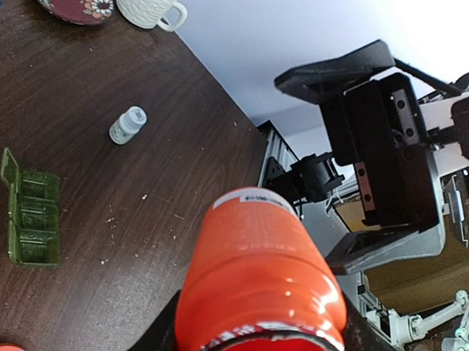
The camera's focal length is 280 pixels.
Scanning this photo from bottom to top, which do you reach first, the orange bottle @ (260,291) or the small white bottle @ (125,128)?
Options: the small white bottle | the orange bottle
the orange bottle
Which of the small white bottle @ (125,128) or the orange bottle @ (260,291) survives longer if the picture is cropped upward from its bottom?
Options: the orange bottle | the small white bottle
the small white bottle
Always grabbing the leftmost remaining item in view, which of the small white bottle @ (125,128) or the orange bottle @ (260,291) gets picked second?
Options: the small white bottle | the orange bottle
the orange bottle
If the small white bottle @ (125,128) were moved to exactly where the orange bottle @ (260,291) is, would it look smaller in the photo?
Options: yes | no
no
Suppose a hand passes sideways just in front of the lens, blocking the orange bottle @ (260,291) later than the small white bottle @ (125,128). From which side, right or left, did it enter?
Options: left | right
left
